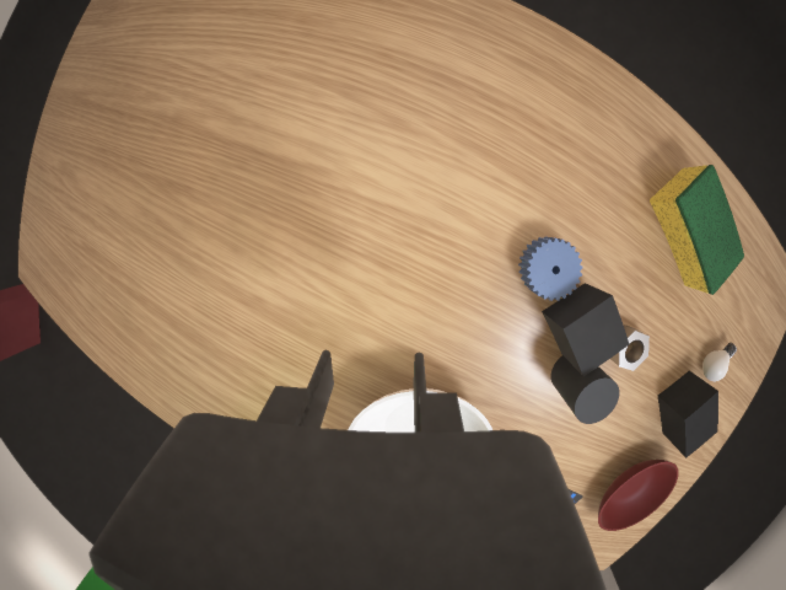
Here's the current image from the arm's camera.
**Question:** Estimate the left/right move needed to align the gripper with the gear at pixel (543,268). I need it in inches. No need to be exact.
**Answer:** The lateral move that lines the hand up with the gear at pixel (543,268) is 4 in right.

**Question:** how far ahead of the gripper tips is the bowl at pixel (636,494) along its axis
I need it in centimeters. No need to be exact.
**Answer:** The fingertips would draw even with the bowl at pixel (636,494) after a forward move of 3 cm.

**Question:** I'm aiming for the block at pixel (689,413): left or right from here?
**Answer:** Aligning the TCP with the block at pixel (689,413) requires a shift to the right.

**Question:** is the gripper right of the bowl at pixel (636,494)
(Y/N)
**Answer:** N.

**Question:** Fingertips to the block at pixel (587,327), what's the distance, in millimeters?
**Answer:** The gap between the jaw tips and the block at pixel (587,327) is about 142 mm.

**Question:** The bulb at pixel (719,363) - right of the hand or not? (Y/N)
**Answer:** Y.

